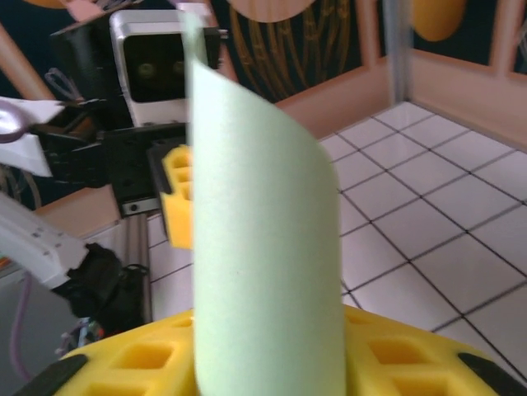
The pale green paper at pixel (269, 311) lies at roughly 2.1 inches from the camera.
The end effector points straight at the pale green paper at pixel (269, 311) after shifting 0.0 inches left and 1.3 inches up.
